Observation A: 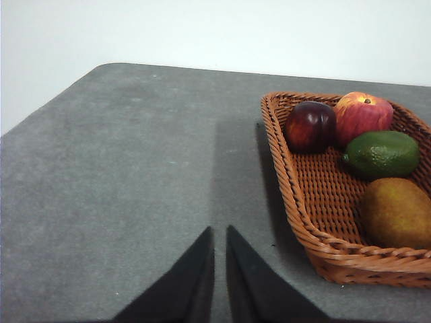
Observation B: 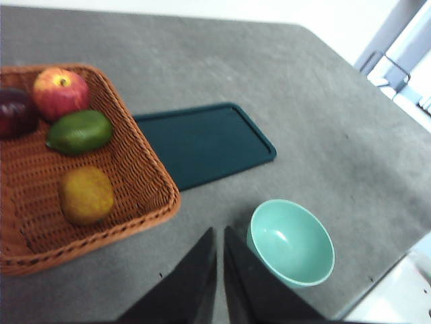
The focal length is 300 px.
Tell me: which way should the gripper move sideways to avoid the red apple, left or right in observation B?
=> right
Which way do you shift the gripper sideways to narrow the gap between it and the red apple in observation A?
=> right
